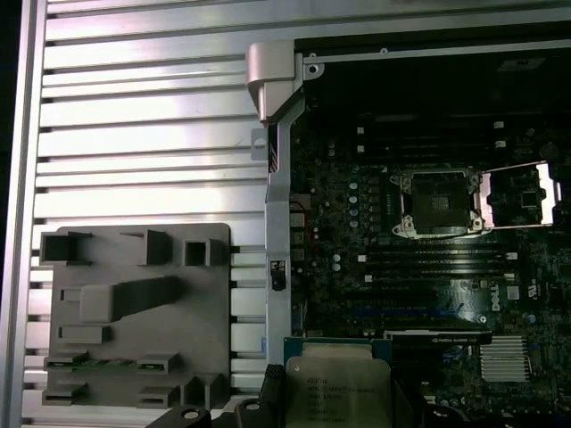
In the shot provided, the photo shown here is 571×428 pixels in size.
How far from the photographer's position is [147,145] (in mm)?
437

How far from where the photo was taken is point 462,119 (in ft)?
1.237

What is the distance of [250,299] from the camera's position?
403mm

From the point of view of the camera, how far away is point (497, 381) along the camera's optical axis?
34.6 centimetres

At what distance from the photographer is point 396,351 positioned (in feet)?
1.179

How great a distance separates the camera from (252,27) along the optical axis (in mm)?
440

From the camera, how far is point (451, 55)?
0.239 m

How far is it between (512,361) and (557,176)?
0.196 metres

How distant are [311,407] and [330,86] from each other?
0.241 metres

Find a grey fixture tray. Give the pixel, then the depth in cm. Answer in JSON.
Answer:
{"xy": [135, 312], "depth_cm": 30.9}

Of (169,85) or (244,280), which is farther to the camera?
(169,85)

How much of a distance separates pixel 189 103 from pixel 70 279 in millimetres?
258

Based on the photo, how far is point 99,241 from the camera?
0.423m

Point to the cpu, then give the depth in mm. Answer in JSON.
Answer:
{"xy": [340, 392], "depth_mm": 129}

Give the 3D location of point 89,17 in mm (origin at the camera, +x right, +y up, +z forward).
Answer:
(-262, 268, 465)

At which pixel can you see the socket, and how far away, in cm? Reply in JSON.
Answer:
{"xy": [437, 201], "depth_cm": 37.1}

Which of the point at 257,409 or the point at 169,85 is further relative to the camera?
the point at 169,85

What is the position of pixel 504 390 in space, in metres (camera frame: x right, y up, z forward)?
(0.218, -0.171, 0.348)

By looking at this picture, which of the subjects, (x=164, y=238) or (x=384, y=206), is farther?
(x=164, y=238)

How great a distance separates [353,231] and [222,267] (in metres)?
0.153
